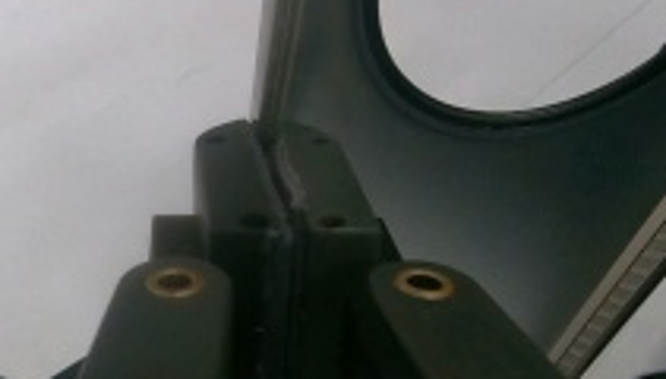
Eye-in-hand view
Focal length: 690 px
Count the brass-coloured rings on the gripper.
Two
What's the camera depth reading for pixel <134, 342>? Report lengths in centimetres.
Approx. 6.6 cm.
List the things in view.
Black gripper, dark panel with a rounded opening, pale surface
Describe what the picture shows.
A dark gripper with two jaws is in front of a dark panel that has a rounded opening, against a pale surface.
